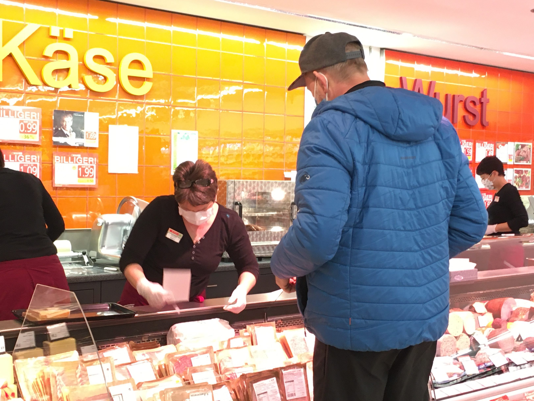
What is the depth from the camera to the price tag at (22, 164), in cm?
433.2
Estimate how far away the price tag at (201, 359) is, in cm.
191.1
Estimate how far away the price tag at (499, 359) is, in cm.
240.4
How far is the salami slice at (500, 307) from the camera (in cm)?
276.6
